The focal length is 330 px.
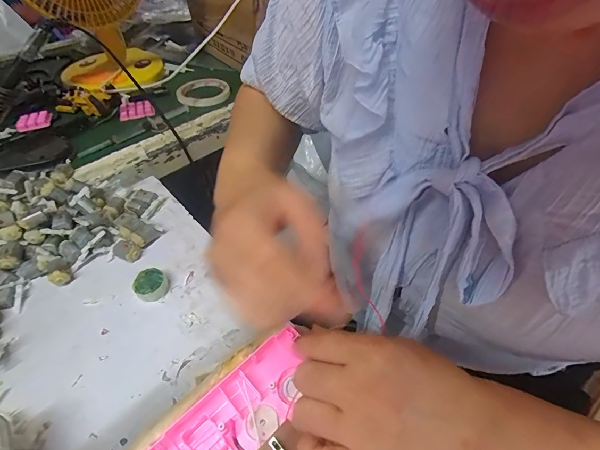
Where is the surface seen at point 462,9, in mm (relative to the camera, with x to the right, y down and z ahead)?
(83, -110, 171)

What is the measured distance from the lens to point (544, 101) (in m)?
0.172

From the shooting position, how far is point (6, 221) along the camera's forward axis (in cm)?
39.1

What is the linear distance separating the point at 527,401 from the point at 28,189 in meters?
0.551

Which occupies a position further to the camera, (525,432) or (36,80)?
(36,80)

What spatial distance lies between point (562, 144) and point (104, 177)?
511 millimetres

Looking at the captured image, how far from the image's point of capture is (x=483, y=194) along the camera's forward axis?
0.196 meters

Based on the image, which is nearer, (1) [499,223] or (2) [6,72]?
(1) [499,223]

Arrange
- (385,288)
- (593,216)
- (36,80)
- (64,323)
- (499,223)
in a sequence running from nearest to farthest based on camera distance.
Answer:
(593,216), (499,223), (385,288), (64,323), (36,80)

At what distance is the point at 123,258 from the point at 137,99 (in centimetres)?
37.7

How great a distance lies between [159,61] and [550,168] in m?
0.762

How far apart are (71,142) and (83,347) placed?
36.0 centimetres

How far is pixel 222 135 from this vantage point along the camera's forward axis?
57.3cm

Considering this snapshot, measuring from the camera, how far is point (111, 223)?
1.352ft

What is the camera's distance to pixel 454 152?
0.197m

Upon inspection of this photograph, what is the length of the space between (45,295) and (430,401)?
1.275ft

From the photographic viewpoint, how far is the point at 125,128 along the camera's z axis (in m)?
0.562

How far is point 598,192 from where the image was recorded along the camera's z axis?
0.160 meters

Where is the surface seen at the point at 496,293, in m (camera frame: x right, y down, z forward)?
(0.128, 0.045, 0.218)

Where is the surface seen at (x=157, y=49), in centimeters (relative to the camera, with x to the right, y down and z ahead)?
(-32.6, -40.1, 76.1)

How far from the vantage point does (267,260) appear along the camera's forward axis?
17.7cm

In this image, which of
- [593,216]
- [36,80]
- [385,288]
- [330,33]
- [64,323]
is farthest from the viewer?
[36,80]

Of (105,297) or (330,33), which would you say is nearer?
(330,33)
